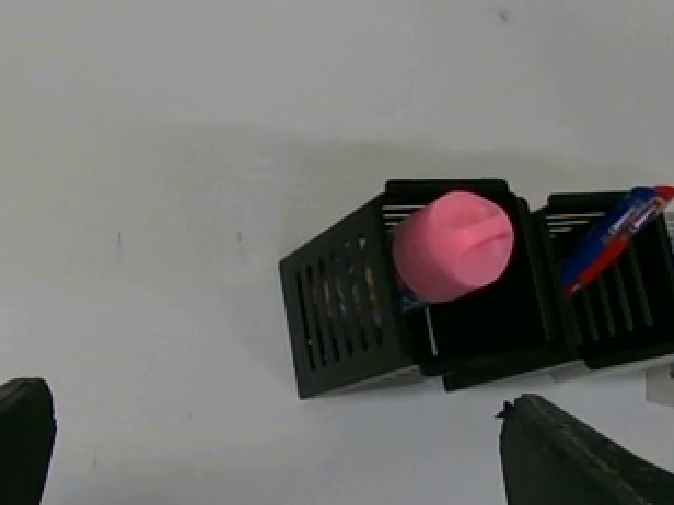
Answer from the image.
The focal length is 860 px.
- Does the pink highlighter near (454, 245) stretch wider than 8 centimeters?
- no
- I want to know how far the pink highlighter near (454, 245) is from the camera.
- It's about 34.7 centimeters away.
